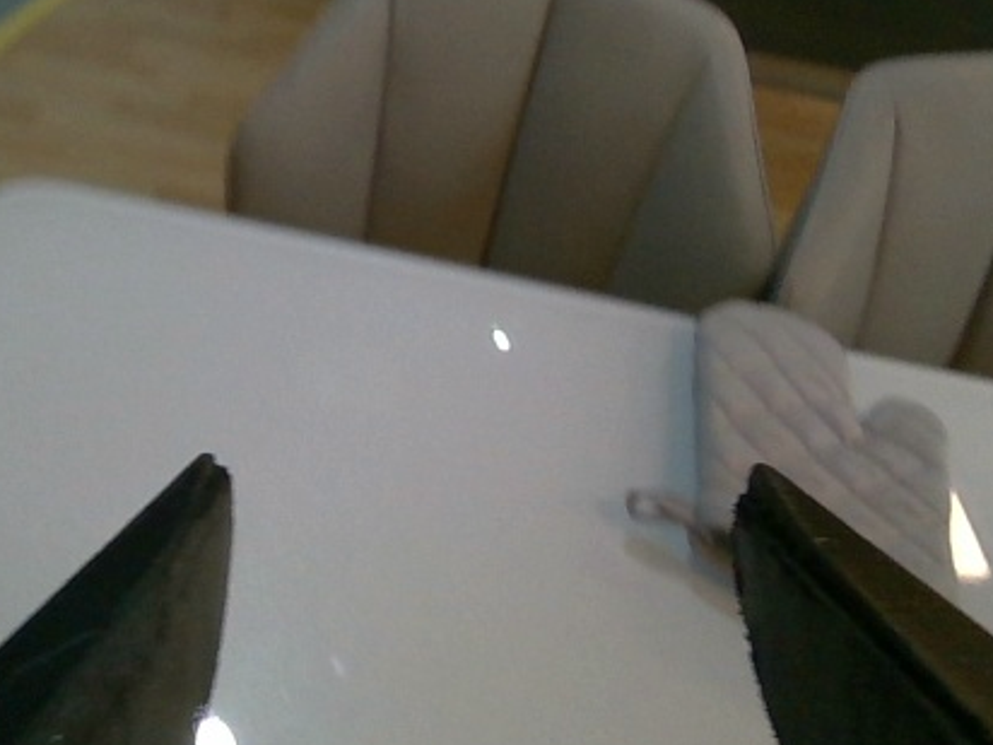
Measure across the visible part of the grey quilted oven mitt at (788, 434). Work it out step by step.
Real size ≈ 15.2 cm
Endpoints: (697, 414), (947, 470)
Apparent size = √((947 - 697)² + (470 - 414)²) = 256 px
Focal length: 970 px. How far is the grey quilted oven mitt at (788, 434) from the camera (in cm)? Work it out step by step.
Distance from the camera = focal length · real size / apparent size = 970 · 15.2 / 256 = 57.6 cm
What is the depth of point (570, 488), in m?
0.56
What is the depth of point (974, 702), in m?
0.07
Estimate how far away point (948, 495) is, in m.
0.56
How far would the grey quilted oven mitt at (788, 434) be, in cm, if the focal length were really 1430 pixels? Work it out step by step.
Distance from the camera = focal length · real size / apparent size = 1430 · 15.2 / 256 = 84.9 cm
